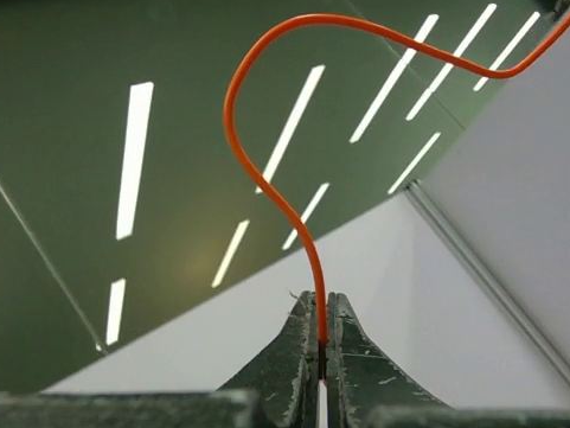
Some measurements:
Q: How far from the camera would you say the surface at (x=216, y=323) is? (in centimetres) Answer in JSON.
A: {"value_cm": 79.6}
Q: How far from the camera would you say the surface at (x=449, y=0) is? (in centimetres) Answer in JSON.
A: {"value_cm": 226.9}
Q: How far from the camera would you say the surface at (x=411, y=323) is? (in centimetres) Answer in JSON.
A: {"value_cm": 90.5}
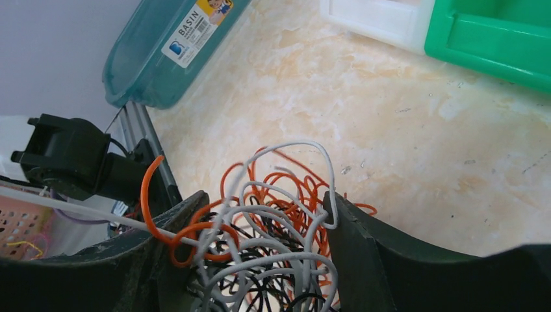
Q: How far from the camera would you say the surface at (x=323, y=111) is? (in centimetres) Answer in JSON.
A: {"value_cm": 27.0}
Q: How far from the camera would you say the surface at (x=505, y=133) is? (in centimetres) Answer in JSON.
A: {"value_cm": 17.1}
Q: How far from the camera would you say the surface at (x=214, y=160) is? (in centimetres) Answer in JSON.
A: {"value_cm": 35.3}
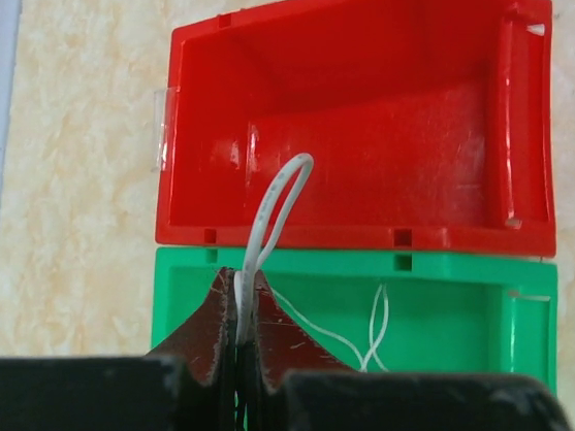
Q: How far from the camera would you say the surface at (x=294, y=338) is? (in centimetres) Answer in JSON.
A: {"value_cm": 8.8}
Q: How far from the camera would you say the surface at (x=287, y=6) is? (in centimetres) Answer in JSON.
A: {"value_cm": 21.6}
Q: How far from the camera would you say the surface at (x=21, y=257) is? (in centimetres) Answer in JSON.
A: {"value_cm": 38.2}
